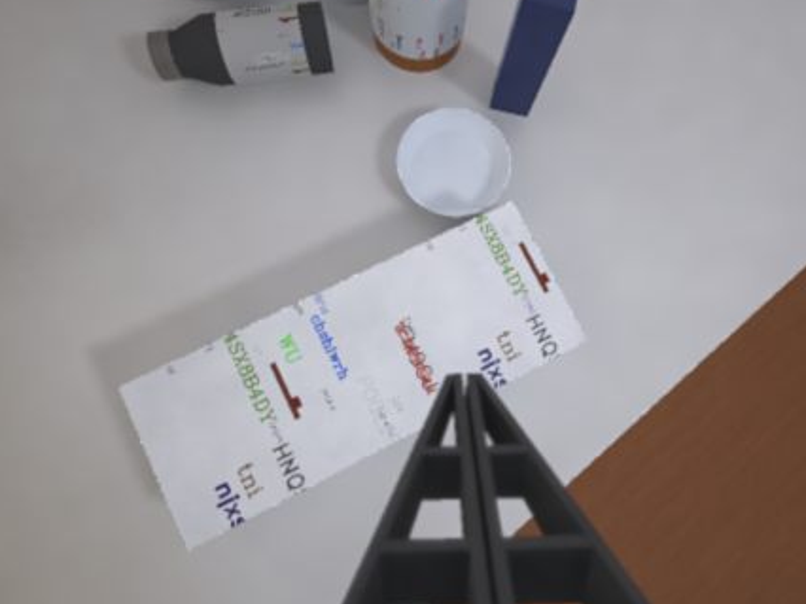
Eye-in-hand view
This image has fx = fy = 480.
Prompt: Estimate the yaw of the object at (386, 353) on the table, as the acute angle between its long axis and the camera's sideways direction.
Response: 26°

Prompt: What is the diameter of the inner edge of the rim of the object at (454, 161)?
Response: 7.6cm

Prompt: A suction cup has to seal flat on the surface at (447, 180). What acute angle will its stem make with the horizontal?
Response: 90°

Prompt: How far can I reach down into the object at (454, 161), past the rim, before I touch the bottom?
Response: 1.3cm

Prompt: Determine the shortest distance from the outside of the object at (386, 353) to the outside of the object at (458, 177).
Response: 1.0cm

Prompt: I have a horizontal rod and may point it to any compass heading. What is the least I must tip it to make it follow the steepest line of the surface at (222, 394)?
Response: 0°

